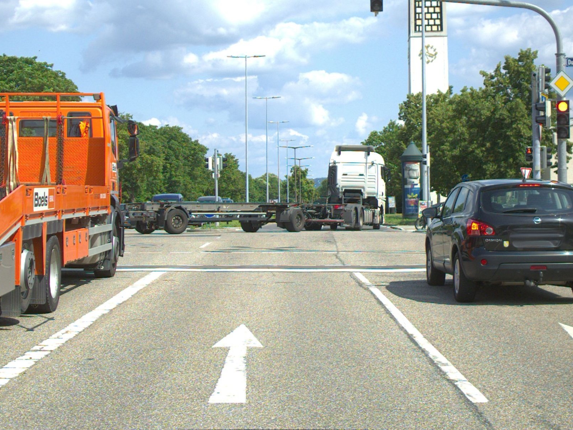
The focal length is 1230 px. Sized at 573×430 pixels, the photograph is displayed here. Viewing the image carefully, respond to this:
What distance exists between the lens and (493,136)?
238 feet

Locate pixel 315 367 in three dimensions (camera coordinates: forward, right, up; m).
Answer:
(10.37, 0.24, -1.27)

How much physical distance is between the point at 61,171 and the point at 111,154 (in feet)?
2.74

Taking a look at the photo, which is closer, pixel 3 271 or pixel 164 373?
pixel 164 373

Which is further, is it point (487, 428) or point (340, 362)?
point (340, 362)

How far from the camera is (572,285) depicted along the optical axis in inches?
600

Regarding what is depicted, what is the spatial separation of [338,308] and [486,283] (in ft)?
6.30

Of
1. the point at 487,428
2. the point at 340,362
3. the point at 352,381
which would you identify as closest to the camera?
the point at 487,428

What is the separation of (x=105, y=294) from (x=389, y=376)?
26.9 ft

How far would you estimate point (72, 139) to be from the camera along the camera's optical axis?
19499mm

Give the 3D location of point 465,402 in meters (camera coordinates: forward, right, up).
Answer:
(8.62, 1.25, -1.30)

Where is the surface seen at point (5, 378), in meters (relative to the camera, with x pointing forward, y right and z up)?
(9.69, -2.22, -1.29)

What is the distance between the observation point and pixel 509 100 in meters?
71.4

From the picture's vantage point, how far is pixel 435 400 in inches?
345

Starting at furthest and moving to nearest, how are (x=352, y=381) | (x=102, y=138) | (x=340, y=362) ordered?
1. (x=102, y=138)
2. (x=340, y=362)
3. (x=352, y=381)

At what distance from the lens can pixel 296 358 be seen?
35.5 feet

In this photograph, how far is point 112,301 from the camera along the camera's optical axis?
16.2 metres

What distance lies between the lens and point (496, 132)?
72.7m

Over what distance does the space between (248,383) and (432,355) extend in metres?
2.29

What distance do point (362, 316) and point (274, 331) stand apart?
1.74m

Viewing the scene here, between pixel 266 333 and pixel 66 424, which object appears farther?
pixel 266 333

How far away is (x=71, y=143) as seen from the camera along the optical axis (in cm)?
1948

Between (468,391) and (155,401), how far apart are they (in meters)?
2.31
